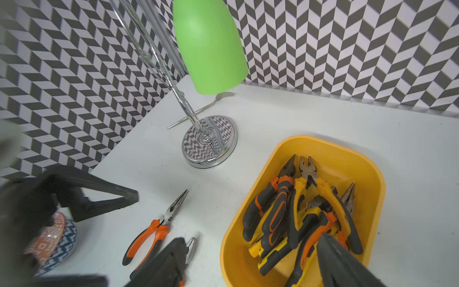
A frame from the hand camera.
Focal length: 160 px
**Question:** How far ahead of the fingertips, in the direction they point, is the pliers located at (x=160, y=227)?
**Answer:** 15.4 centimeters

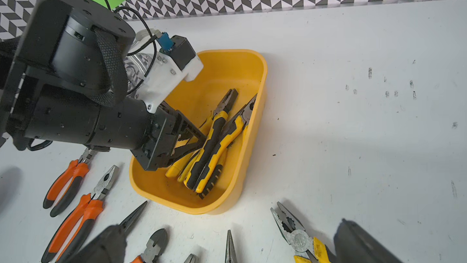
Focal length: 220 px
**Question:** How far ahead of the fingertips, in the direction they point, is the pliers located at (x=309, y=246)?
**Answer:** 8.4 centimeters

